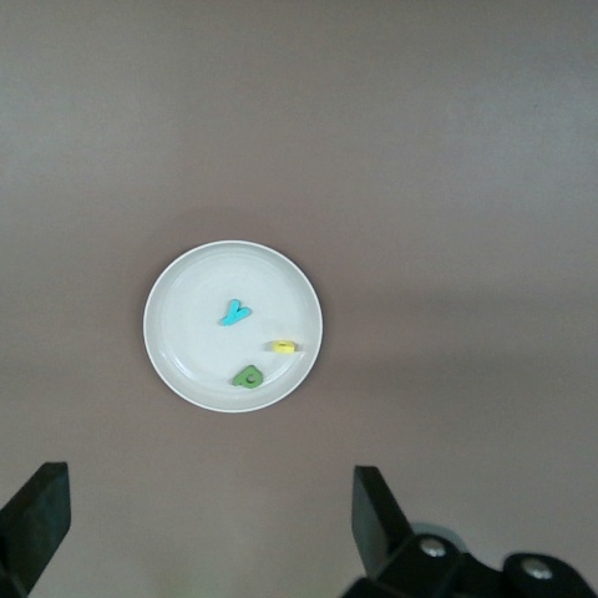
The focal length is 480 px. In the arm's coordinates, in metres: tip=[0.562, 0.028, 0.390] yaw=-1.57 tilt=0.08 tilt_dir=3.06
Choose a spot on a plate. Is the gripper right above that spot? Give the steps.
Plate: at (232, 298)
Where the gripper would land: (236, 287)
Gap right in the picture ~ -0.005 m
Gap up in the picture ~ -0.013 m
Picture right, in the arm's axes = (cos(yaw), sin(yaw)) = (cos(-1.57), sin(-1.57)) = (0.001, -1.000)
Picture up, in the arm's axes = (-sin(yaw), cos(yaw)) = (1.000, 0.001)
Move = gap right * picture right + gap up * picture up = -0.005 * (0.001, -1.000) + (-0.013) * (1.000, 0.001) = (-0.013, 0.005) m
New position = tip + move = (0.562, 0.028) + (-0.013, 0.005) = (0.549, 0.033) m
Length of the move = sqrt((-0.013)**2 + 0.005**2) = 0.014 m
Lined up (within 0.02 m)? 0.014 < 0.02, so yes
